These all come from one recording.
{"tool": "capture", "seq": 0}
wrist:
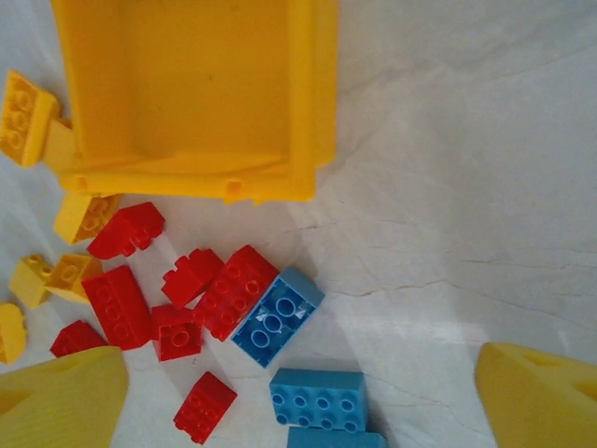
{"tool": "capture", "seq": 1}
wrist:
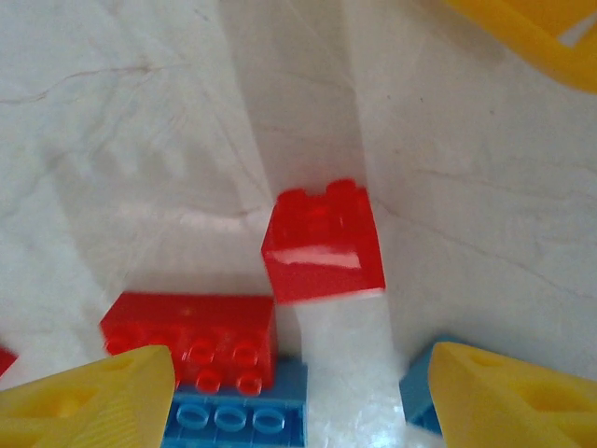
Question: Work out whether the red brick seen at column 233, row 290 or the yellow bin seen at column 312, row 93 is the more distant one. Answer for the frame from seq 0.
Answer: The red brick.

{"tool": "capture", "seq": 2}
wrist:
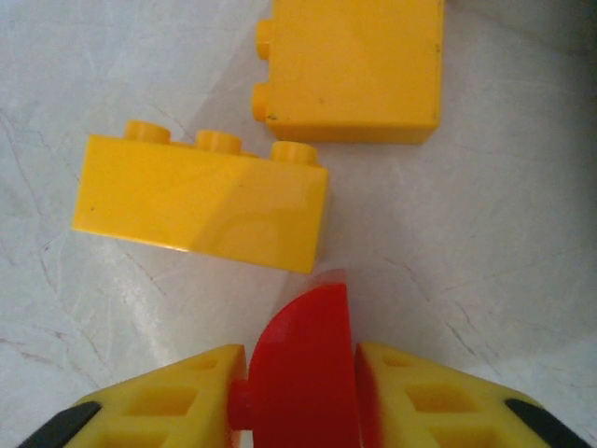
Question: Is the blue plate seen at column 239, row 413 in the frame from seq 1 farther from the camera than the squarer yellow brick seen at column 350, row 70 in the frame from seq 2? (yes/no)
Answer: Yes.

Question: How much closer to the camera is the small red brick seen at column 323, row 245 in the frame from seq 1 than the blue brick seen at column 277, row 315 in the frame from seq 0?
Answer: 13.7 cm.

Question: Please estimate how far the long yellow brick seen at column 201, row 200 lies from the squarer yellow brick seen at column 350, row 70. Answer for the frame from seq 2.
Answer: 4.4 cm.

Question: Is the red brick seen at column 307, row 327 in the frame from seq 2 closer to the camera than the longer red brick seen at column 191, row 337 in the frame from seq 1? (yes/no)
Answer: Yes.

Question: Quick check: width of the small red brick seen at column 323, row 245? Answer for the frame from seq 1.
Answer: 3.1 cm.

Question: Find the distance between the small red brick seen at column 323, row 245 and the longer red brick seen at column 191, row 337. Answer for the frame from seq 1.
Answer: 6.7 cm.

